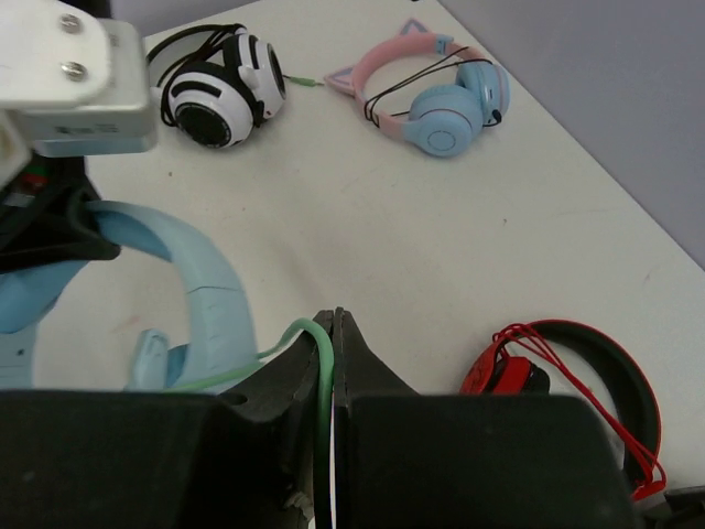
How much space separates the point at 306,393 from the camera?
7.7 cm

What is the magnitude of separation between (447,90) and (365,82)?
135 mm

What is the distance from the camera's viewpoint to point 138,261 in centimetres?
47.6

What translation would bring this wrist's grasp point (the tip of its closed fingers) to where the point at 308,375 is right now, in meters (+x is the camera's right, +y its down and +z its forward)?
(-0.003, 0.005, -0.061)

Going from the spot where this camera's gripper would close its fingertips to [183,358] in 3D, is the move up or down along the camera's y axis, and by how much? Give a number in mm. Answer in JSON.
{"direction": "down", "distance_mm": 26}

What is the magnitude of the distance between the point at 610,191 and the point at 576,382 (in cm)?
28.6

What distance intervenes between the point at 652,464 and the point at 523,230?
266 millimetres

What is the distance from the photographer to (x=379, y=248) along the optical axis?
0.496m

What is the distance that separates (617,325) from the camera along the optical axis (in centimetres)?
46.9

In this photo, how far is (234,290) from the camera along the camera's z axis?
224mm

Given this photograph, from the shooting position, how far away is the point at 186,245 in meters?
0.217

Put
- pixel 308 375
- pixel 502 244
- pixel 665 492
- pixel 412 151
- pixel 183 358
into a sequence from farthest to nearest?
pixel 412 151 > pixel 502 244 > pixel 665 492 > pixel 183 358 > pixel 308 375

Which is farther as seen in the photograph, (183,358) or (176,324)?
(176,324)

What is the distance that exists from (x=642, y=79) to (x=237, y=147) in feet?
1.557

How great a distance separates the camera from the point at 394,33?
25.48 inches

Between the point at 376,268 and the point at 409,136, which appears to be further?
the point at 409,136

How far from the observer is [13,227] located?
7.38 inches

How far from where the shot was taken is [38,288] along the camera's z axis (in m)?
0.258

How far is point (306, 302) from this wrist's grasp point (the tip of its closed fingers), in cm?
31.9

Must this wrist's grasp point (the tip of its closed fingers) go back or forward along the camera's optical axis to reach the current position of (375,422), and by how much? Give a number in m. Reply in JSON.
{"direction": "back", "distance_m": 0.117}

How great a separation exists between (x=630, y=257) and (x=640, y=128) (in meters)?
0.150

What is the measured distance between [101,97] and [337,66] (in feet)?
1.754

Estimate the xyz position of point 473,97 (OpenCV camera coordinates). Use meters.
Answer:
(0.139, -0.201, 0.498)

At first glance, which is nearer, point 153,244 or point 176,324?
point 153,244

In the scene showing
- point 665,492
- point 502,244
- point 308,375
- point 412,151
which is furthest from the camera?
point 412,151

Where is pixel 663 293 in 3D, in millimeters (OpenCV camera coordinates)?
(355, 26, 488)

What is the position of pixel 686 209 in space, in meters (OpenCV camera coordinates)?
(0.385, -0.070, 0.492)
